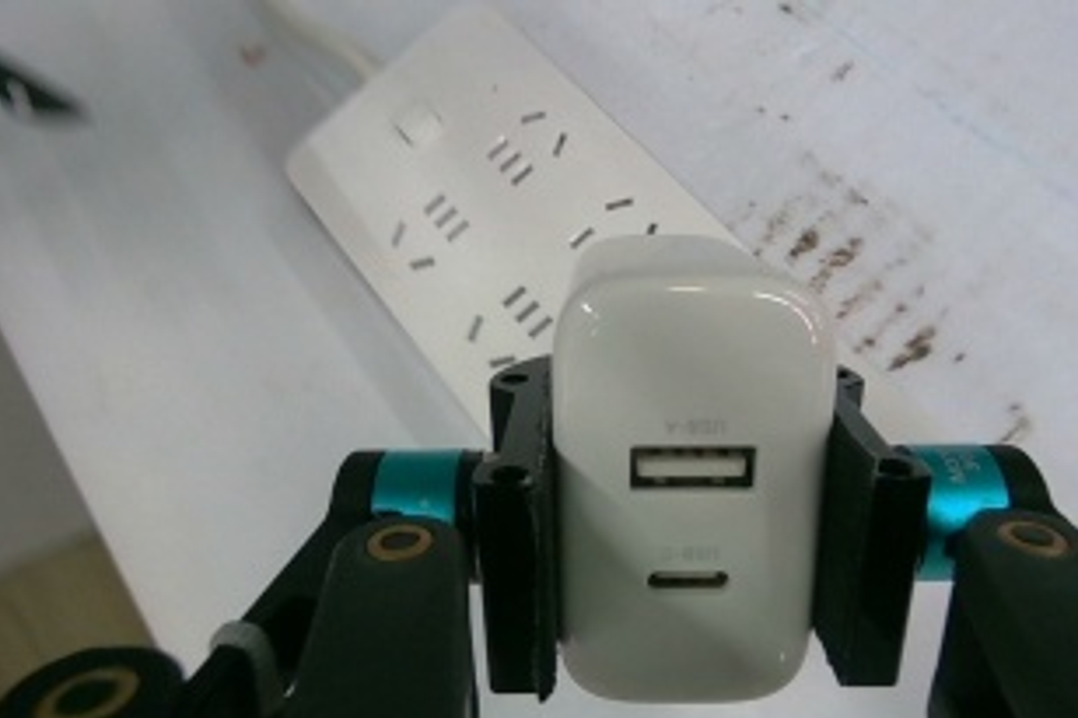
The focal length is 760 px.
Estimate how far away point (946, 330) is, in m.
0.213
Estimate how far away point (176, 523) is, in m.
0.257
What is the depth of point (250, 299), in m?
0.272
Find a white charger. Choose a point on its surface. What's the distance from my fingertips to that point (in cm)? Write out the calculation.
Where the fingertips would meet: pixel (653, 478), depth ≈ 11.2 cm
White charger: pixel (687, 492), depth ≈ 9.2 cm
Ahead = object depth - fingertip depth = 9.2 - 11.2 = -2.0 cm
Right of the fingertips ≈ 0.3 cm
Down from the fingertips ≈ 0.0 cm
Distance = √(ahead² + right² + down²) = √((-2.0)² + 0.3² + 0.0²) = 2.0 cm
